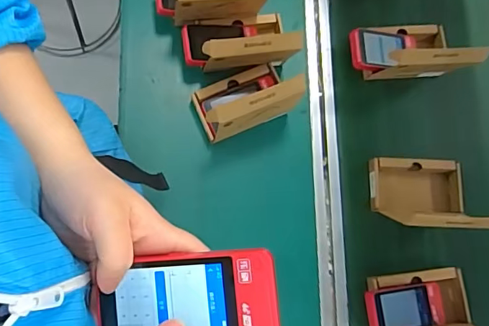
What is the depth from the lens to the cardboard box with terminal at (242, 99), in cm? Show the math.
Edge pixels: (199, 119), (305, 76)
Real size parallel to the image plane: about 16.4 cm
Size in pixels = sqrt((305 - 199)^2 + (119 - 76)^2) = 114 px
Focal length: about 460 px
Distance from the camera = focal length * real size / size in pixels = 460 * 16.4 / 114 = 66.2 cm
